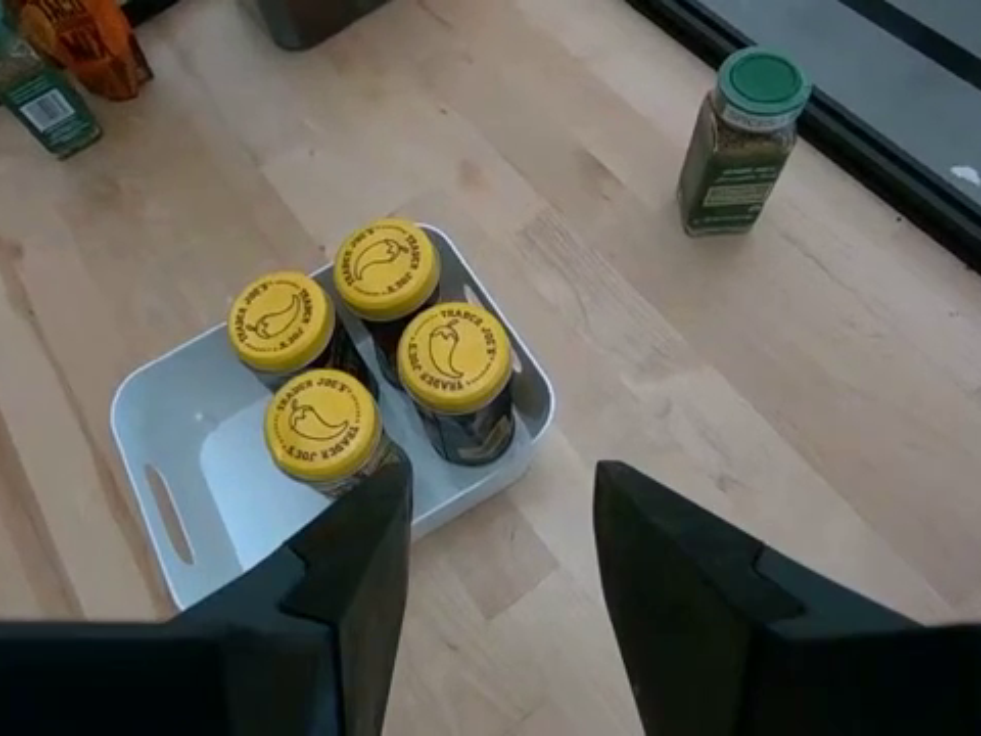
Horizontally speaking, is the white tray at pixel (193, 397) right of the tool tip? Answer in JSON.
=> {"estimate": false}
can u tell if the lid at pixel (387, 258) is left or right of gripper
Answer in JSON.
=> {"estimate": "left"}
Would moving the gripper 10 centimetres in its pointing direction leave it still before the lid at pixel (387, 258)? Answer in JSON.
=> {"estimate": true}
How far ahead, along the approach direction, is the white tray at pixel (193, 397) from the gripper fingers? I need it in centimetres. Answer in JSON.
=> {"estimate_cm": 25.1}
